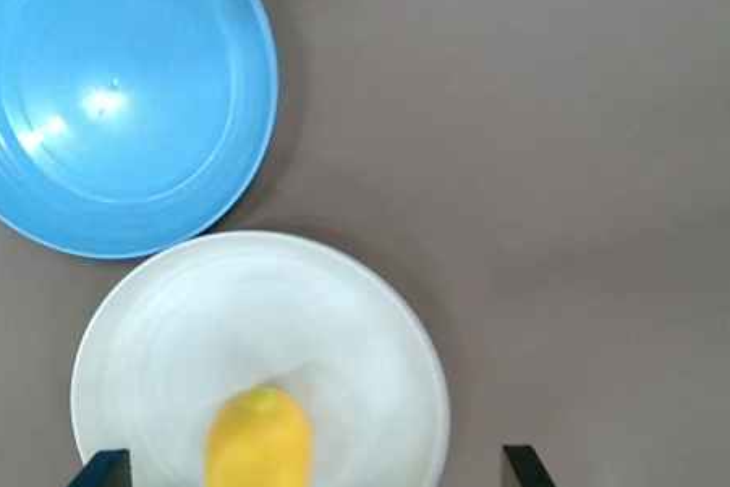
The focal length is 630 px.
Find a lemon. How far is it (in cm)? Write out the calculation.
Pixel: (259, 439)
Edge pixels: (204, 462), (309, 462)
Apparent size = 309 - 204 = 105 px
Actual size ≈ 5.9 cm
Distance from the camera = focal length * actual size / apparent size = 630 * 5.9 / 105 = 35.4 cm
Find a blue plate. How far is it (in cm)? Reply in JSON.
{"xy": [101, 73], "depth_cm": 35.6}
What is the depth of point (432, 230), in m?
0.373
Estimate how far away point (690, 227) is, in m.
0.366
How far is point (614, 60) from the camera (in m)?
0.351
